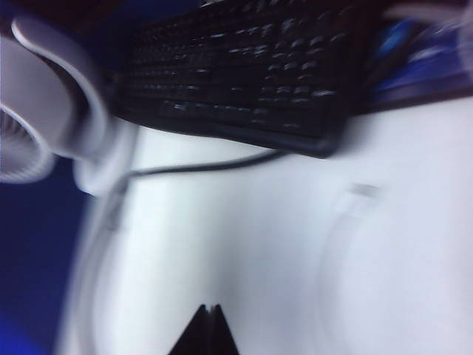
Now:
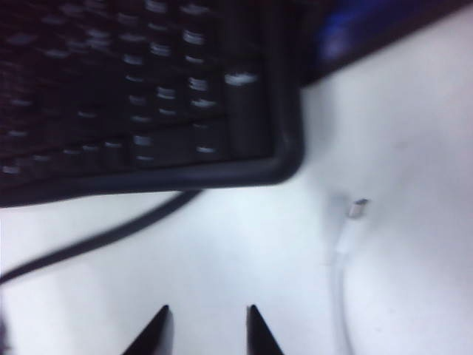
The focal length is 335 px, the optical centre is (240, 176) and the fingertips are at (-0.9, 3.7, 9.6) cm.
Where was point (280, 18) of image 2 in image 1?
[355, 71]
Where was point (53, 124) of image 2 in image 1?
[216, 89]
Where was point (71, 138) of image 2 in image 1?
[222, 100]
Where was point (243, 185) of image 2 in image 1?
[300, 152]
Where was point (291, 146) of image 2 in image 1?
[330, 138]
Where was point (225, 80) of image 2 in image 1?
[313, 93]
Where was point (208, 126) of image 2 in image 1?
[295, 113]
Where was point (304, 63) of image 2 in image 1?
[362, 100]
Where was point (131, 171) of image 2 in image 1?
[244, 127]
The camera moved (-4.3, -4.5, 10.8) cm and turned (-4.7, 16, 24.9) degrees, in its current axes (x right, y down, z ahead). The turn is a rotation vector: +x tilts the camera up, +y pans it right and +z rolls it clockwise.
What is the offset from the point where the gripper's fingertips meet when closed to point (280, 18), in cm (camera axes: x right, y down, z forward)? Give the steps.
Same point in image 1: (355, 71)
Lens distortion: small
With the camera's turn undone = (355, 71) rotated by (4.7, -16, -24.9) degrees = (202, 26)
Disparity in x = 202 − 280 = -78 px
Pixels from centre = 202 − 240 = -38 px
Depth = (focal length × move right − pixels from centre × move ahead) ÷ disparity = (335 × (-4.3) − (-38) × 10.8) ÷ (-78) = (-1440.5 − (-410.4)) ÷ (-78) = -1030.1 ÷ (-78) = 13.2 cm
Right of the camera = (x − centre x) × depth ÷ focal length = (280 − 240) × 13.2 ÷ 335 = 1.6 cm
Down from the camera = (y − centre y) × depth ÷ focal length = (18 − 176) × 13.2 ÷ 335 = -6.2 cm
From the fingertips = (right, down, depth) − fingertips = (1.6, -6.2, 13.2) − (-0.9, 3.7, 9.6) = (2.5, -9.9, 3.6) cm
Between the fingers? no
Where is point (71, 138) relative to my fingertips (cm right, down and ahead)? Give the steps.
Same point in image 1: (222, 100)
Lens distortion: small
With the camera's turn undone = (222, 100) rotated by (4.7, -16, -24.9) degrees = (85, 102)
Disparity in y = 102 − 138 = -36 px
Pixels from centre = 102 − 176 = -74 px
Depth = (focal length × move down − pixels from centre × move ahead) ÷ disparity = (335 × (-4.5) − (-74) × 10.8) ÷ (-36) = (-1507.5 − (-799.2)) ÷ (-36) = -708.3 ÷ (-36) = 19.7 cm
Right of the camera = (x − centre x) × depth ÷ focal length = (71 − 240) × 19.7 ÷ 335 = -9.9 cm
Down from the camera = (y − centre y) × depth ÷ focal length = (138 − 176) × 19.7 ÷ 335 = -2.2 cm
From the fingertips = (right, down, depth) − fingertips = (-9.9, -2.2, 19.7) − (-0.9, 3.7, 9.6) = (-9.0, -5.9, 10.1) cm
Between the fingers? no
